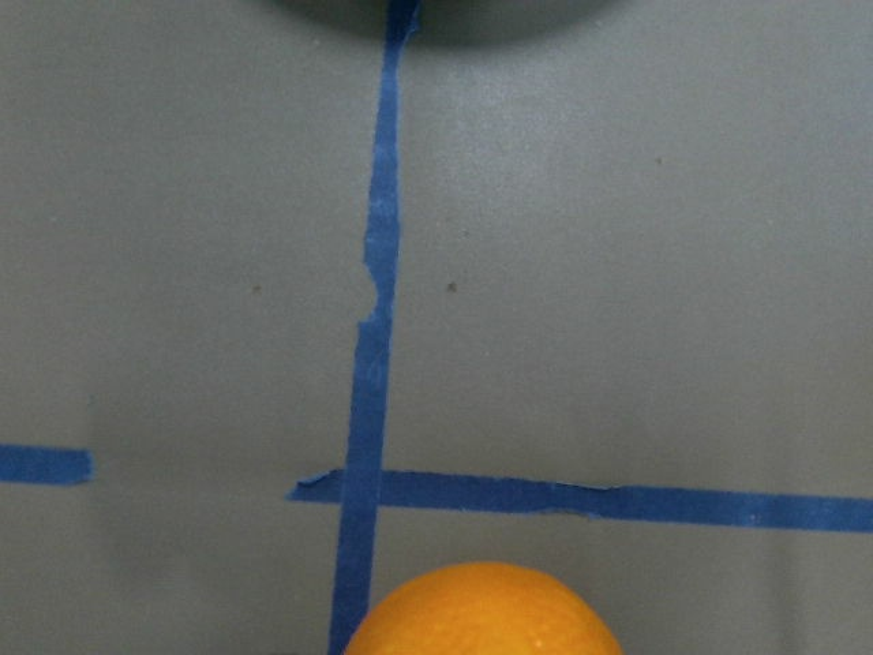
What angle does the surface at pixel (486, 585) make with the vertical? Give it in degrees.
14

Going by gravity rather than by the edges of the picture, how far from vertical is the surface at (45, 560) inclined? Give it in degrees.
90

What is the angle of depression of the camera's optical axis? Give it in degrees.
83

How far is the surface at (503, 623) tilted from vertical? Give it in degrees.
36

